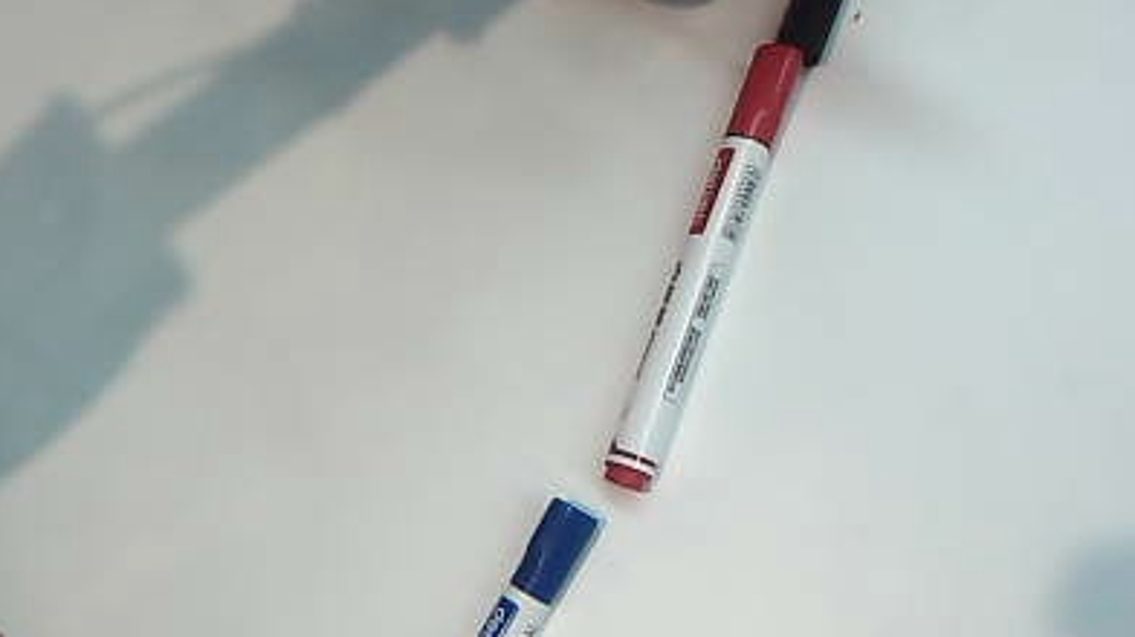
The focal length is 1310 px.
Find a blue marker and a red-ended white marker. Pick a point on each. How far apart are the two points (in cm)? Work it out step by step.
Blue marker: pixel (563, 537), depth ≈ 40.5 cm
Red-ended white marker: pixel (678, 340), depth ≈ 40.4 cm
Offset across the image ≈ 7.0 cm
Depth offset = 40.5 - 40.4 = 0.1 cm
Total distance = √(offset across the image² + depth offset²) = √(7.0² + 0.1²) = 7.0 cm
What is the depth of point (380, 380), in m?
0.450
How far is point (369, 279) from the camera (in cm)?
45.9
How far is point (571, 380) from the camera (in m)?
0.427
